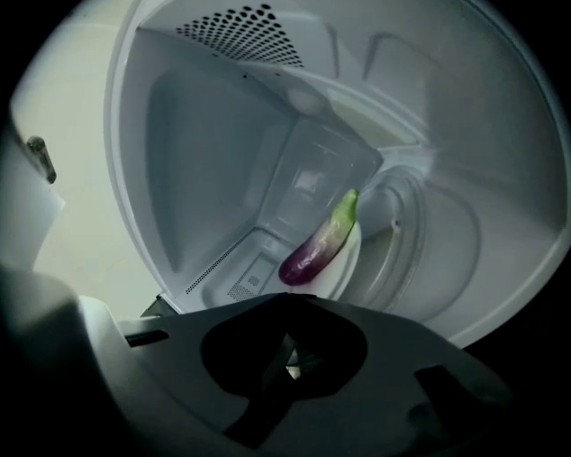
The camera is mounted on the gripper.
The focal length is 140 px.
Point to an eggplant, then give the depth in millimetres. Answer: [321, 246], 144 mm
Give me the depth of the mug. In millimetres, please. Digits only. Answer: Not in frame
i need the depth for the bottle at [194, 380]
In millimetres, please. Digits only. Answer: Bottle not visible
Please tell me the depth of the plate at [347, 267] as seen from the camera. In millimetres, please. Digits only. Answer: 110
